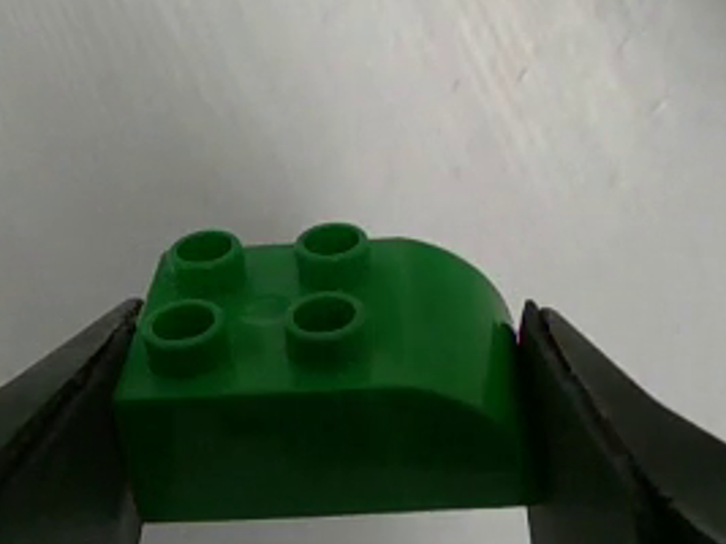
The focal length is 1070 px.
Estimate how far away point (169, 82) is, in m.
0.276
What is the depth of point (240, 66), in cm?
27.6
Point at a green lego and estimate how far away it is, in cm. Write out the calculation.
Pixel: (324, 371)
Endpoints: (121, 381), (515, 360)
Size in the image = √((515 − 121)² + (381 − 360)²) = 395 px
True size ≈ 4.6 cm
Depth = focal length × true size ÷ size in the image = 1070 × 4.6 ÷ 395 = 12.5 cm
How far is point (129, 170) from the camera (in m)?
0.279
